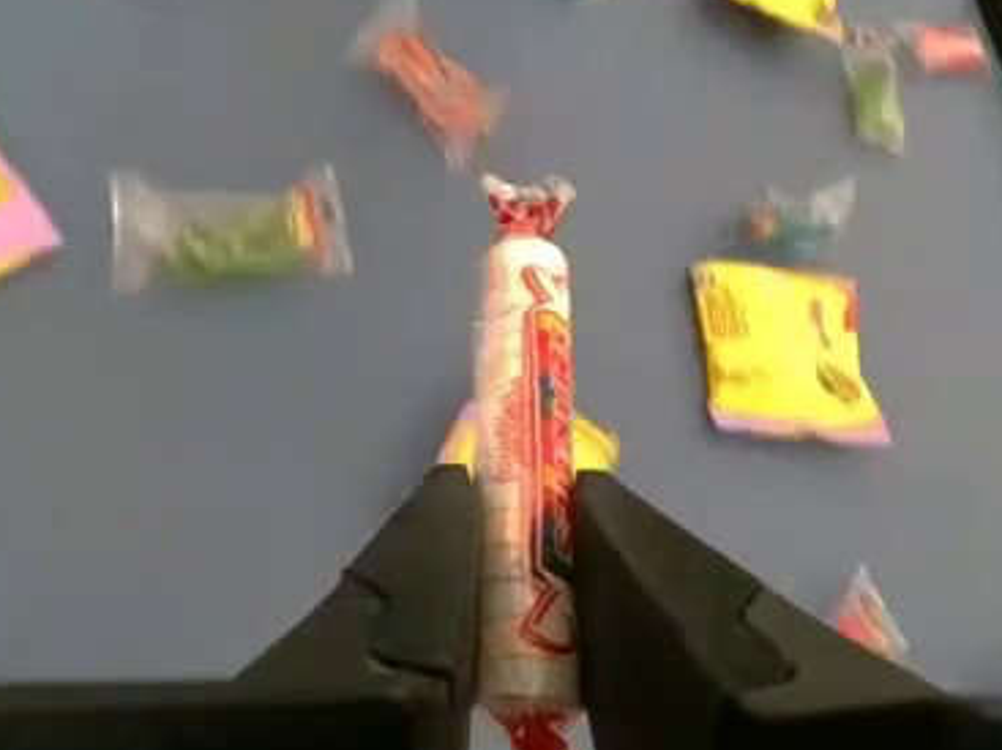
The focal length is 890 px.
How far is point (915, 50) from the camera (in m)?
0.50
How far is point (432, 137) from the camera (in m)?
0.35
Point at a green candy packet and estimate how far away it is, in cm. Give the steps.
Position in the image: (192, 235)
Edge pixels: (116, 233), (345, 221)
Span in pixels = sqrt((345 - 116)^2 + (233 - 221)^2) = 229 px
Physical span: about 7.6 cm
Depth = focal length * physical span / span in pixels = 890 * 7.6 / 229 = 29.5 cm
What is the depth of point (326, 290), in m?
0.30
